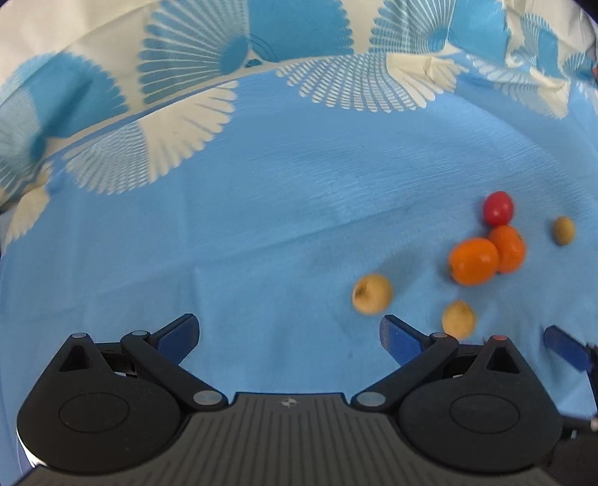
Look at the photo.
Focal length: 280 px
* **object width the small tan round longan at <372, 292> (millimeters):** 28
